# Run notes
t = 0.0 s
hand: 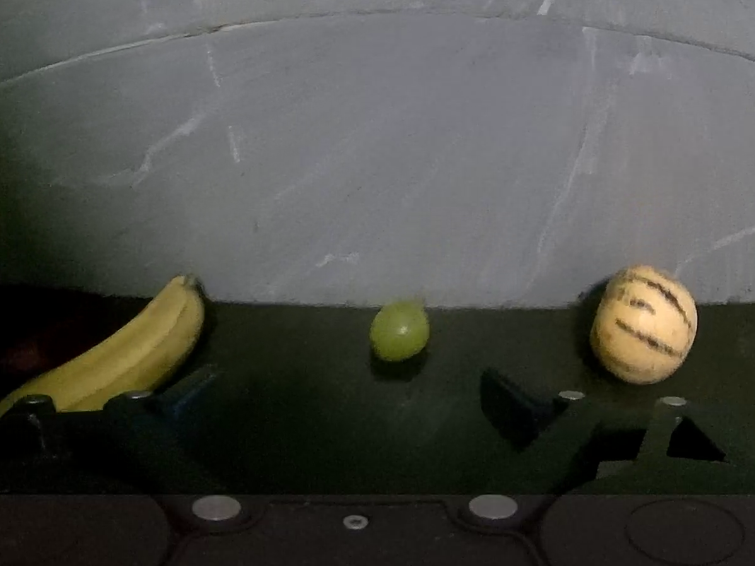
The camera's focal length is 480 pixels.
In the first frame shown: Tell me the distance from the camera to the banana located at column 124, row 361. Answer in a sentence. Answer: It's 7.4 inches away.
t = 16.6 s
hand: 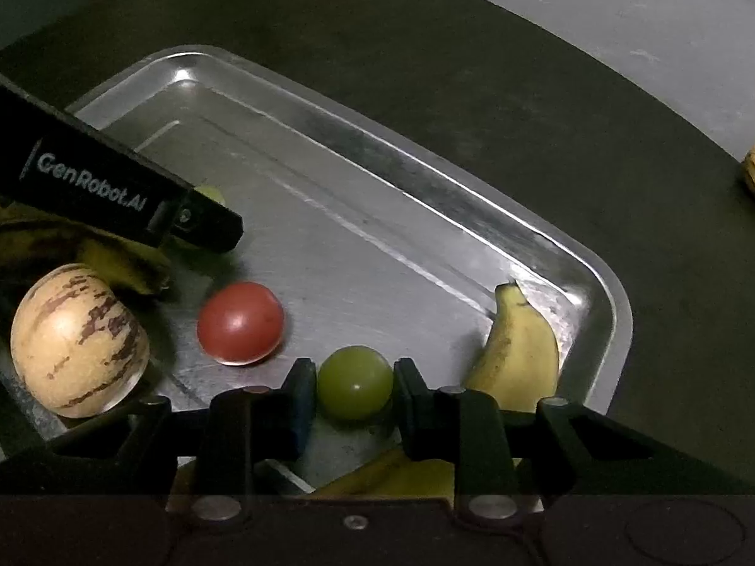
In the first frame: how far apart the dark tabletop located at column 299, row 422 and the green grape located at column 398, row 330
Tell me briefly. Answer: Straight line: 2.4 inches.
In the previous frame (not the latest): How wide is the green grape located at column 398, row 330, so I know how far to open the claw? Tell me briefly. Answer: Close to 1.1 inches.
